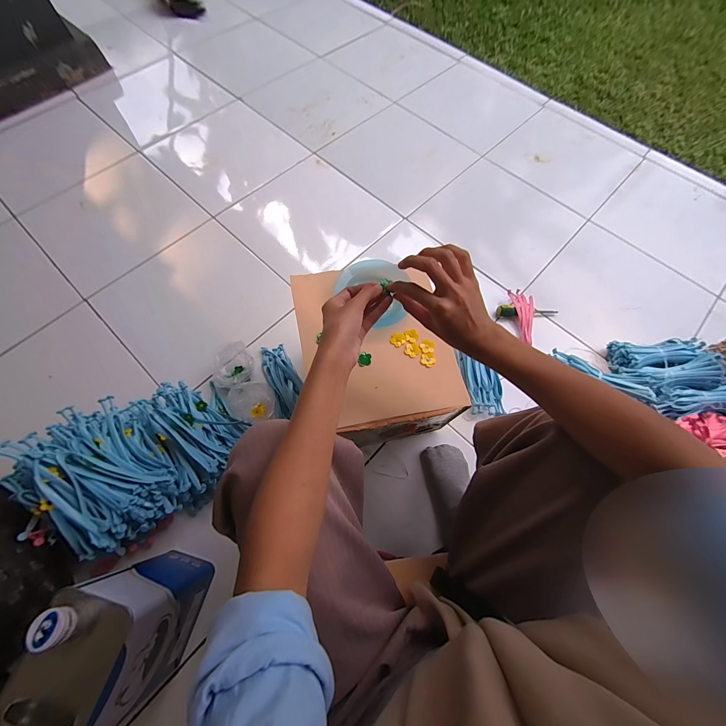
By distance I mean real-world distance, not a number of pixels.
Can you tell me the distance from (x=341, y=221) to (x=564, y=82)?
1.507 meters

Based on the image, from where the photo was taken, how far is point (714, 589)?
49.4cm

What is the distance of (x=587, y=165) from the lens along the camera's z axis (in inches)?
40.09

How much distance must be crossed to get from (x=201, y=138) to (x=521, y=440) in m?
1.251

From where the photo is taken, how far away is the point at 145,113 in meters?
1.267

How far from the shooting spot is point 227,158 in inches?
38.93

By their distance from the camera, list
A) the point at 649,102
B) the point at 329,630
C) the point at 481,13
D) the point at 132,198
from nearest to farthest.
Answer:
the point at 329,630
the point at 132,198
the point at 649,102
the point at 481,13

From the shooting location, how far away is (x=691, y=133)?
1.429 m

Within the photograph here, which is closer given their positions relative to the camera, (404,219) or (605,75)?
(404,219)

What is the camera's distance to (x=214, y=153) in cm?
99.3

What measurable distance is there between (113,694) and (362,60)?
5.722 ft

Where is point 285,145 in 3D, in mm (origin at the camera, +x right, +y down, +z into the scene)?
(-250, -698, 1008)

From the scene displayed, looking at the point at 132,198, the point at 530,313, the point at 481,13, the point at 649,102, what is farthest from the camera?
the point at 481,13

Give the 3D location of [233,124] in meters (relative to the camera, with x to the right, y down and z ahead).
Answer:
(-0.429, -0.789, 1.039)

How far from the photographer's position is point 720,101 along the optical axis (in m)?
1.463

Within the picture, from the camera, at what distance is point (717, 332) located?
818mm

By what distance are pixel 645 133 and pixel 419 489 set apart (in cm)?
191.3

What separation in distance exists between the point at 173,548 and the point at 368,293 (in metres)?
0.618

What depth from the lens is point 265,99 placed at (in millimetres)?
1069

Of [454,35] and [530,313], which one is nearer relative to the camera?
[530,313]

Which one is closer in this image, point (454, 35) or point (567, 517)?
point (567, 517)

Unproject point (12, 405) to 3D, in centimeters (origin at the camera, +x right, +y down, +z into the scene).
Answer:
(-74.7, 9.1, 67.0)

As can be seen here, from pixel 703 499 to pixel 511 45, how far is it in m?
2.121
